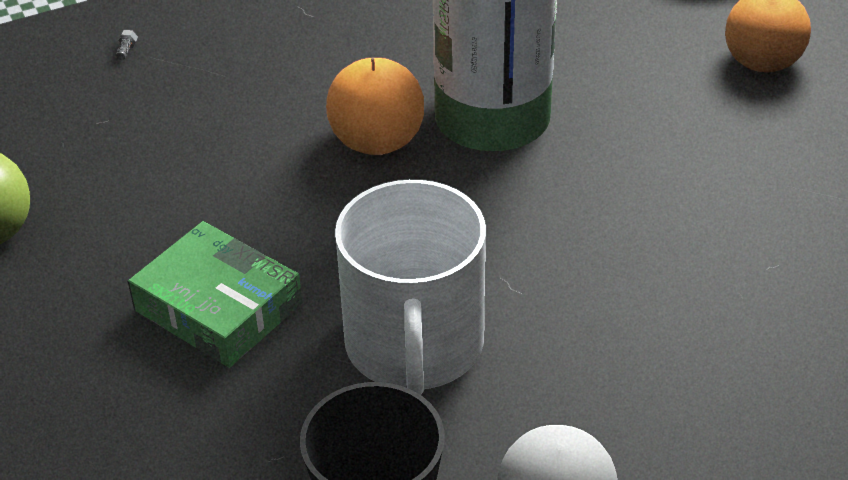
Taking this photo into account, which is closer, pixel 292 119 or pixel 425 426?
pixel 425 426

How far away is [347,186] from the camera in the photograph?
1.031m

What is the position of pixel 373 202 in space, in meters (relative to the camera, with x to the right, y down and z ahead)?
(-0.031, -0.023, 0.890)

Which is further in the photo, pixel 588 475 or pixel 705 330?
pixel 705 330

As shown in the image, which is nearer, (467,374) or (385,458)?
(385,458)

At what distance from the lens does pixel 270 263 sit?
0.933 meters

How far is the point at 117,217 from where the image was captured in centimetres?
101.2

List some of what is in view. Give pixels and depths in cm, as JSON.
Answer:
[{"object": "mug", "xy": [412, 309], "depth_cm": 82.6}, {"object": "box", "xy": [216, 293], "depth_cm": 91.5}]

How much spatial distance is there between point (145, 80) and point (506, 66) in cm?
30.3

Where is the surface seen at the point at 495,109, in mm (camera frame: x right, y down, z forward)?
(51, -94, 1029)

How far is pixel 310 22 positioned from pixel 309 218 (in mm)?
238

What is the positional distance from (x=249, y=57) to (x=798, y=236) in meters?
0.452

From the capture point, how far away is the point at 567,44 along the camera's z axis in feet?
3.775

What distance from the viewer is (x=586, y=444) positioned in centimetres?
77.8

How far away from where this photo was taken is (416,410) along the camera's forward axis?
78.2 centimetres

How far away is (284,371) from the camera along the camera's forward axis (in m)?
0.904

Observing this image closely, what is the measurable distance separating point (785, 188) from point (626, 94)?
151mm

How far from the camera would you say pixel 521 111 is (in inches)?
40.79
